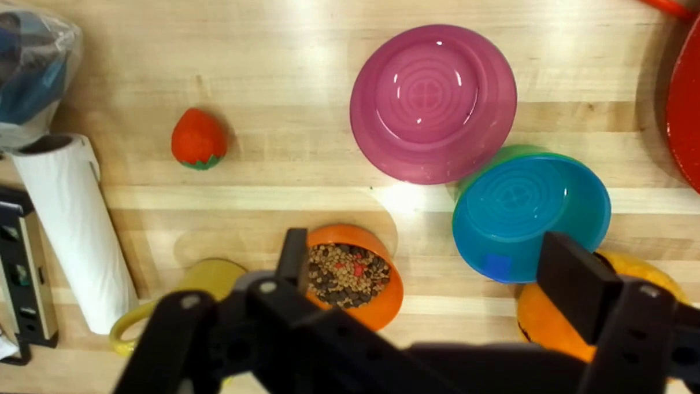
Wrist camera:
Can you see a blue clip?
Nope.
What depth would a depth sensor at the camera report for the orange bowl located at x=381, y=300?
43.1 cm.
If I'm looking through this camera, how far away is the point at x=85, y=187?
38.5 cm.
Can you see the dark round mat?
Nope.
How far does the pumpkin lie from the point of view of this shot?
38.5 cm.
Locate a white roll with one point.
x=74, y=223
